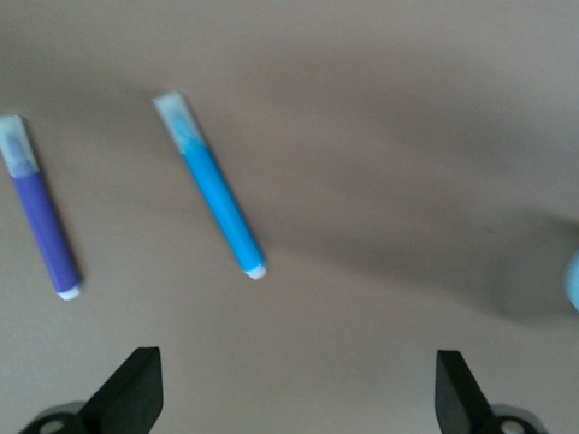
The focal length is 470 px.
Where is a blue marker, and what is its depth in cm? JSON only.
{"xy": [170, 105], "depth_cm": 27.4}
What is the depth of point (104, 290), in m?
0.337
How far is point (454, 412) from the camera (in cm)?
12.5
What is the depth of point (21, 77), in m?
0.270
